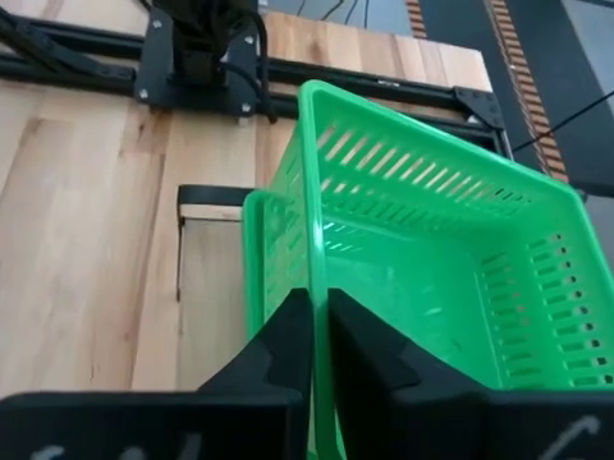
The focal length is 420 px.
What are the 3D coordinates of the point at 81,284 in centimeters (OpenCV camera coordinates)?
(-19.3, 4.6, 34.1)

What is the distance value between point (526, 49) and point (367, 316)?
256.0 cm

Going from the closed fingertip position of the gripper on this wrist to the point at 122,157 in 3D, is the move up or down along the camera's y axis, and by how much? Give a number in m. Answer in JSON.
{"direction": "up", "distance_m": 0.092}

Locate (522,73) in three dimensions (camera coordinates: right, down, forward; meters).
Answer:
(1.050, -0.766, 2.090)

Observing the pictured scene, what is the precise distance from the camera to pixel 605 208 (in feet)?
5.909

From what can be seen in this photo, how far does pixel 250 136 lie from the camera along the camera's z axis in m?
0.459

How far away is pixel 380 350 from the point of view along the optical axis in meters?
0.071

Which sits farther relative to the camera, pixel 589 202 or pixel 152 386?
pixel 589 202

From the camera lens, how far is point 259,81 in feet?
1.532

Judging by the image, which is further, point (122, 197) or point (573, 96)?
point (573, 96)

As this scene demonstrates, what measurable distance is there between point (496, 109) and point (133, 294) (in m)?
0.496

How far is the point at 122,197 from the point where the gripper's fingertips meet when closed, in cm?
33.5

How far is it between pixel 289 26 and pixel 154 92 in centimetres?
22.9

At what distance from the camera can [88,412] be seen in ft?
0.108

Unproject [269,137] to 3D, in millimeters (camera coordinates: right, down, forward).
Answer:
(-43, -104, 465)

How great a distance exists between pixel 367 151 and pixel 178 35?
29.6 centimetres

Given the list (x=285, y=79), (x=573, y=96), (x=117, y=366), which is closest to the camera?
(x=117, y=366)

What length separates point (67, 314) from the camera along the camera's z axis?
1.078ft

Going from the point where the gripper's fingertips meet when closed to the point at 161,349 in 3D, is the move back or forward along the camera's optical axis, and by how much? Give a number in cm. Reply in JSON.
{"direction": "forward", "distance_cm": 22.7}

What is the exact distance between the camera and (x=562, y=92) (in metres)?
2.100

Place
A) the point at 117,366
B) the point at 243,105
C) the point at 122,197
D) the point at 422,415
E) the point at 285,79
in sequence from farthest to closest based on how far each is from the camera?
the point at 285,79 → the point at 243,105 → the point at 122,197 → the point at 117,366 → the point at 422,415

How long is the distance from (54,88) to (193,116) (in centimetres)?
14.8

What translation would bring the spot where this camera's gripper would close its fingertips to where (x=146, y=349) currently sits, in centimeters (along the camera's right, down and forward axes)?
(-13.6, 8.0, 22.4)

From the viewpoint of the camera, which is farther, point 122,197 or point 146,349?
point 122,197

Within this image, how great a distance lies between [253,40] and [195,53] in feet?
0.373

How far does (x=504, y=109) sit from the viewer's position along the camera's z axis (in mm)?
1927

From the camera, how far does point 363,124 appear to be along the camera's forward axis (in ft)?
0.577
